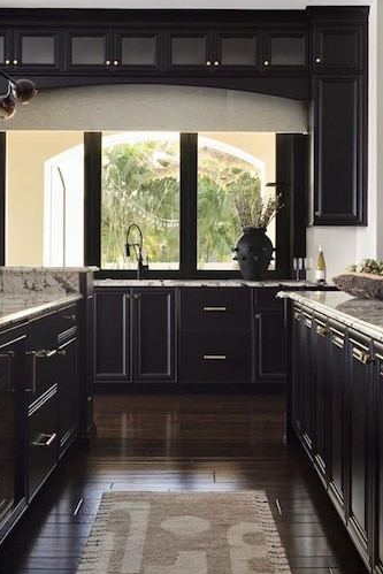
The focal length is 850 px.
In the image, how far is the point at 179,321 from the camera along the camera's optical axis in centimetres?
692

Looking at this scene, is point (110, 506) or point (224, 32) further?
point (224, 32)

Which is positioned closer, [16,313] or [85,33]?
[16,313]

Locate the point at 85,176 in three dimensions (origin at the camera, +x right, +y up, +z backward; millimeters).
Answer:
(-927, 965, -7596)

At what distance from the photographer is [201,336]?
6.93 metres

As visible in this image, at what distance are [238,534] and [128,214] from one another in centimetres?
471

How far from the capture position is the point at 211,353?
692 cm

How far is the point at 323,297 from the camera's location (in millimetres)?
4330

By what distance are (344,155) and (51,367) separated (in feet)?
12.1

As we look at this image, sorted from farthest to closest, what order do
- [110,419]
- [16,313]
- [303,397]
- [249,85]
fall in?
[249,85]
[110,419]
[303,397]
[16,313]

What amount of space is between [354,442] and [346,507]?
30 centimetres

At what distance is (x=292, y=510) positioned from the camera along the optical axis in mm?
3522

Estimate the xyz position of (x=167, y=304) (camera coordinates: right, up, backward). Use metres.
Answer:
(-0.20, -0.14, -6.95)

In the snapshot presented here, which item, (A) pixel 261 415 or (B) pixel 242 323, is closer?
(A) pixel 261 415

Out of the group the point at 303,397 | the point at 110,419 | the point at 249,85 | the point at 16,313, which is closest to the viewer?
the point at 16,313

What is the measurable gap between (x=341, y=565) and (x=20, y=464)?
1.29m

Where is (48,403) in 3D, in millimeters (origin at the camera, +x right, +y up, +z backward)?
(-648, -529, -3873)

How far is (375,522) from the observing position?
2.55 m

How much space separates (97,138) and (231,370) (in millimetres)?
2378

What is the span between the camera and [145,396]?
22.4 feet

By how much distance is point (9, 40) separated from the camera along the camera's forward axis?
6.95 meters

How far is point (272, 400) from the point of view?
654 cm

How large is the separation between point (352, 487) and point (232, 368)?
3952mm
